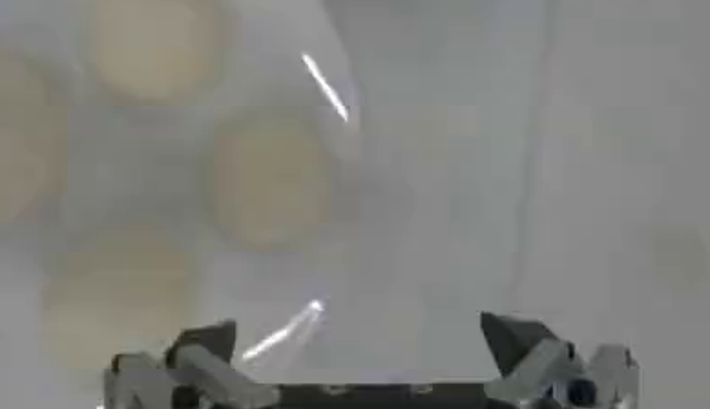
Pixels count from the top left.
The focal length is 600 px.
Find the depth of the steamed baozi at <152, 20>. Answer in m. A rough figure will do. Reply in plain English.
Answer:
The distance from the camera to the steamed baozi at <152, 20> is 0.32m.
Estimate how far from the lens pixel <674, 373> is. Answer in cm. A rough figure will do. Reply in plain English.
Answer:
The distance from the camera to pixel <674, 373> is 43cm.
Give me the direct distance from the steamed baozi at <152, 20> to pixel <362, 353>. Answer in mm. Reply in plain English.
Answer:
The straight-line distance between the steamed baozi at <152, 20> and pixel <362, 353> is 262mm.
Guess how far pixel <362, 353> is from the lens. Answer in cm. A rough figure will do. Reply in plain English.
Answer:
From the lens, pixel <362, 353> is about 43cm away.
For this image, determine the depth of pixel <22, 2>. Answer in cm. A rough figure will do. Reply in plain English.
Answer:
Pixel <22, 2> sits 28cm from the camera.
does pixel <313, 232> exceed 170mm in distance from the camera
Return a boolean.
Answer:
true
